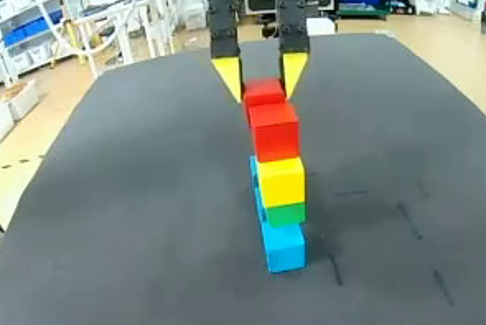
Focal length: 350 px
If you index the photo as a matrix with rows counted from the top, does the red cube at [272, 121] sit in an earlier row than the yellow cube at [280, 177]? Answer: yes
Measuring in pixels up from the bottom edge of the photo, is the red cube at [272, 121] at a greater height than the yellow cube at [280, 177]? Answer: yes
